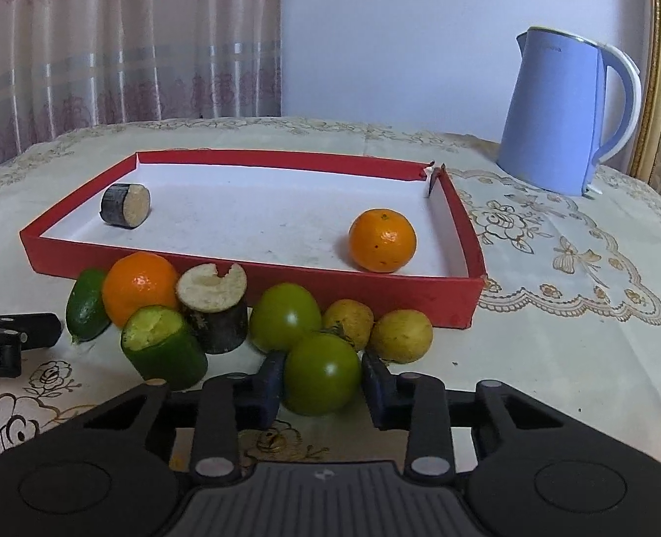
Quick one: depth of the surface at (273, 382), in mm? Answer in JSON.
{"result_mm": 106}
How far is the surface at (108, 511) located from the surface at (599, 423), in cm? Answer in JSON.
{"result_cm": 20.3}
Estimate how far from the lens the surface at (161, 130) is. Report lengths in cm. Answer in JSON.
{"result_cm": 56.7}
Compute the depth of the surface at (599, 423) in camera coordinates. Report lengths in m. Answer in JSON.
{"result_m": 0.139}
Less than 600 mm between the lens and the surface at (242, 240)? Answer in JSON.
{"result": true}
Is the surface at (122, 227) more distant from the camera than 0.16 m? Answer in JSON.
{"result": true}
